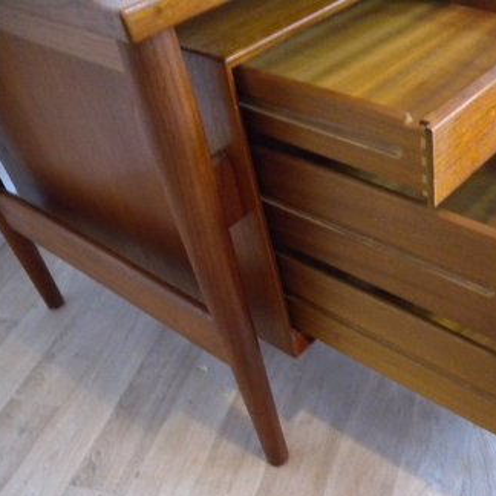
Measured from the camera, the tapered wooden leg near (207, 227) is 1.4 m away.
